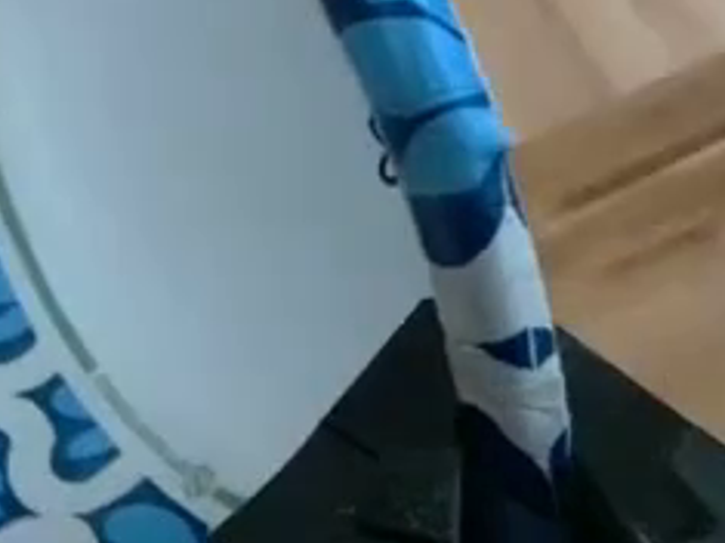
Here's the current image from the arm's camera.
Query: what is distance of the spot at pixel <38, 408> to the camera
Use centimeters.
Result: Around 17.5 cm
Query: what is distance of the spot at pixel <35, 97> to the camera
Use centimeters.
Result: Around 16.9 cm
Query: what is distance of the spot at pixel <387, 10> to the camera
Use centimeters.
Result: Around 7.0 cm
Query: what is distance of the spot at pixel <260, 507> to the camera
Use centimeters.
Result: Around 6.5 cm
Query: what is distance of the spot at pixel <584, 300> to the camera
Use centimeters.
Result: Around 28.3 cm
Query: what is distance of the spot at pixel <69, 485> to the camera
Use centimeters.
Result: Around 17.3 cm
